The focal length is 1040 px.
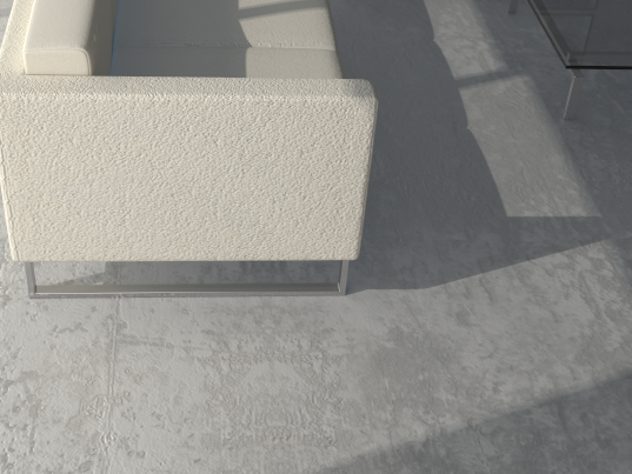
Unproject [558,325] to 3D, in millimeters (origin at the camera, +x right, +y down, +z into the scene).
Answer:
(593, 217, 2562)

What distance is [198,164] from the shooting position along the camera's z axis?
88.6 inches

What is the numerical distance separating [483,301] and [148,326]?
2.72ft

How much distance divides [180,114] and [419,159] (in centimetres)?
111

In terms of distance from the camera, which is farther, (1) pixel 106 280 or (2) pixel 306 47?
(2) pixel 306 47

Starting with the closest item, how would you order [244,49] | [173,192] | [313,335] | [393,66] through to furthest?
[173,192], [313,335], [244,49], [393,66]

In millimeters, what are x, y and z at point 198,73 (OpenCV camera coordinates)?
(-297, -412, 2649)

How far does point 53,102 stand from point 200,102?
298 millimetres

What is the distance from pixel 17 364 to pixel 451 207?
1.26 meters

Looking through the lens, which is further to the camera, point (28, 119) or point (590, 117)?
point (590, 117)

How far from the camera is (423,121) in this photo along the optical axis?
10.8 feet

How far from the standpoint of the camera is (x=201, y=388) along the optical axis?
2306 millimetres

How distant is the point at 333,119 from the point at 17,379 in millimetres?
901

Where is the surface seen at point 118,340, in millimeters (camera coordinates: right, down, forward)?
(-460, 241, 2408)

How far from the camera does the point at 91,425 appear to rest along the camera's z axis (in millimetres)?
2198

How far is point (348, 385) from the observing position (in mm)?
2348

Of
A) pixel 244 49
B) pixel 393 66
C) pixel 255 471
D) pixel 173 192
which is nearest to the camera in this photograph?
pixel 255 471

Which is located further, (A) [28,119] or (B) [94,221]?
(B) [94,221]

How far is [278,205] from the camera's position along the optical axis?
7.67 ft

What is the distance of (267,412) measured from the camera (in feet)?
7.43

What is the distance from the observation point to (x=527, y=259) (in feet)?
9.06

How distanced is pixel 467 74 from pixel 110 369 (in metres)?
1.76

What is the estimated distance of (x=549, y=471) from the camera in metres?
2.19
